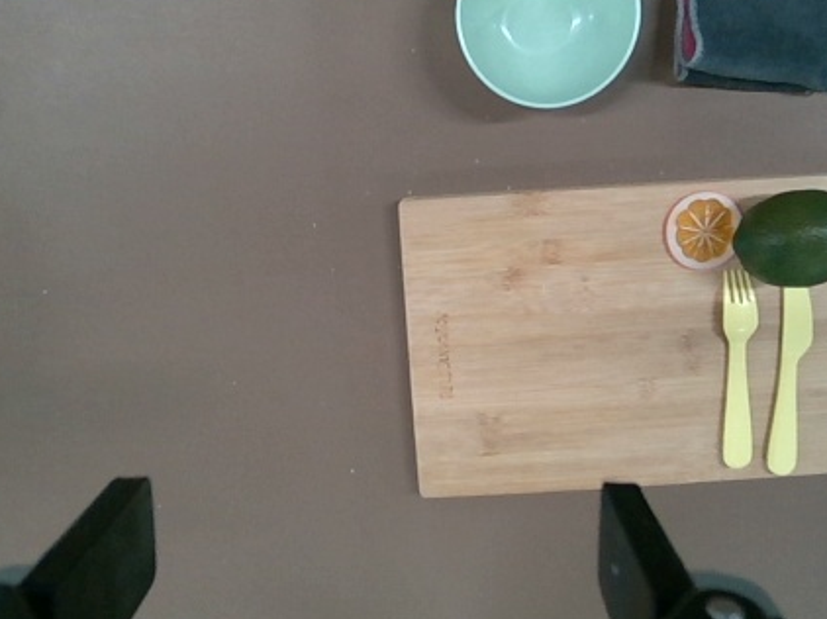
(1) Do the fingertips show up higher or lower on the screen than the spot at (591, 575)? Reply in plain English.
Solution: In the photo, the fingertips appear higher than the spot at (591, 575).
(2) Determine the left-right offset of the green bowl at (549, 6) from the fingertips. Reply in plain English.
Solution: Laterally, the green bowl lies away from the gripper tips by 9.5 cm right.
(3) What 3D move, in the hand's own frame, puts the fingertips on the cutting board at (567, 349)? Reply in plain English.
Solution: The TCP reaches the cutting board at (567, 349) after a tool-frame translation of 11.5 cm right, 8.2 cm down and 40.3 cm forward.
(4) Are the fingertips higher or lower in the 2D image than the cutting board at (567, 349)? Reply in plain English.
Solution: In the 2D image, the fingertips appear lower than the cutting board at (567, 349).
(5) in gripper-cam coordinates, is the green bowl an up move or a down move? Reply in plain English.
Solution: In the camera picture, the jaws need to travel toward the green bowl by going up.
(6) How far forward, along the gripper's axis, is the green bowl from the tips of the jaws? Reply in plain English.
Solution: Along where the gripper points, the separation between its tips and the green bowl is 38.5 cm.
